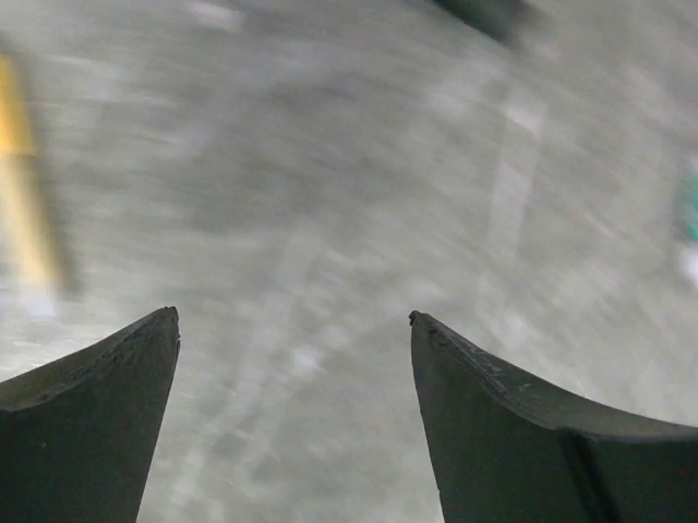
1. What's the depth of point (25, 308) in this frame? (in inches) Leave out the unit.
8.3
2. What's the depth of point (693, 25) in this frame? (in inches) Leave out the unit.
12.1
3. What's the depth of point (656, 282) in this frame? (in inches) Leave out the unit.
13.6
4. What's the depth of point (678, 394) in this frame? (in inches) Leave out the unit.
14.9
